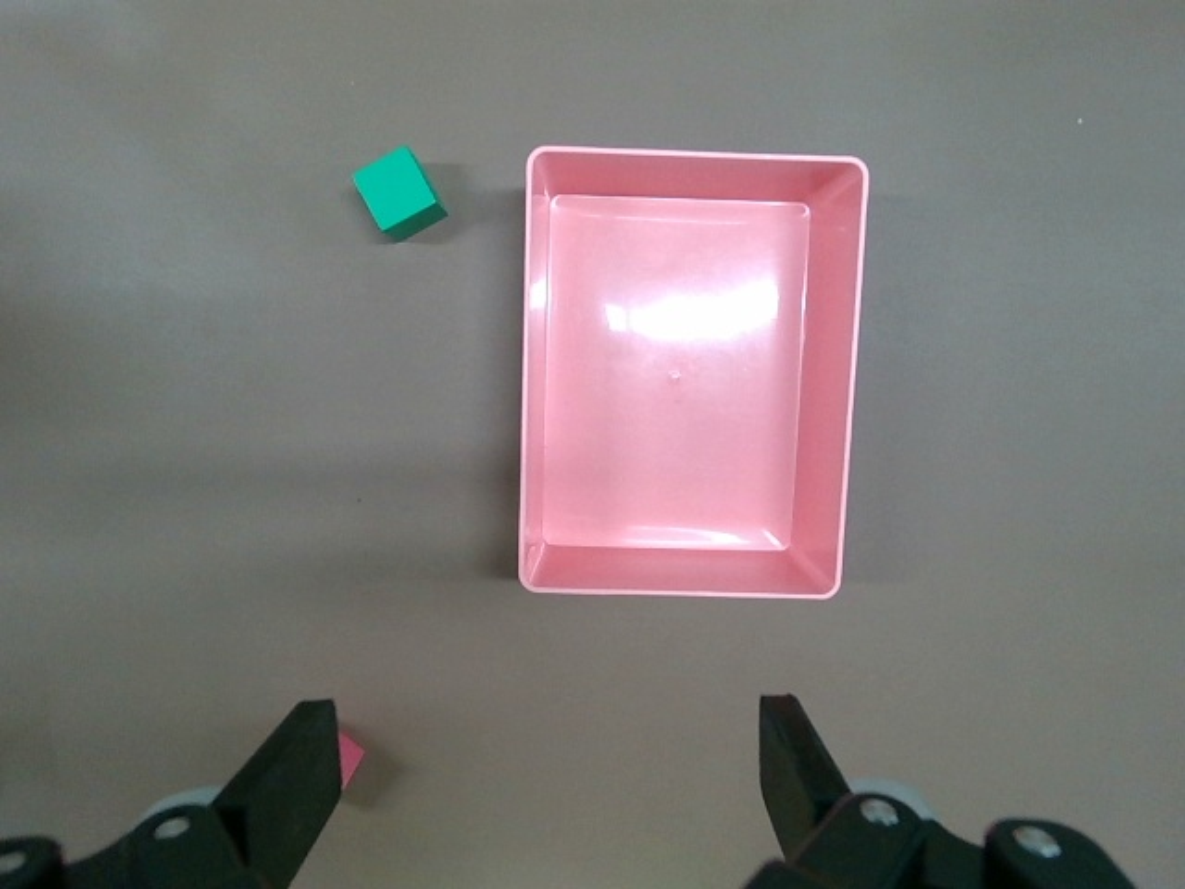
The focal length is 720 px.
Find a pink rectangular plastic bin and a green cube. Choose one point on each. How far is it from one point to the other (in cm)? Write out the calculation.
Pink rectangular plastic bin: pixel (689, 365), depth ≈ 61.5 cm
Green cube: pixel (400, 199), depth ≈ 54.5 cm
Gap across the image ≈ 25.8 cm
Depth gap = 61.5 − 54.5 = 7.0 cm
Straight-line distance = √(gap across the image² + depth gap²) = √(25.8² + 7.0²) = 26.7 cm
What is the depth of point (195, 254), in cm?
59.9
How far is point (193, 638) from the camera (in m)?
0.641
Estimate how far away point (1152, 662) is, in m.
0.648
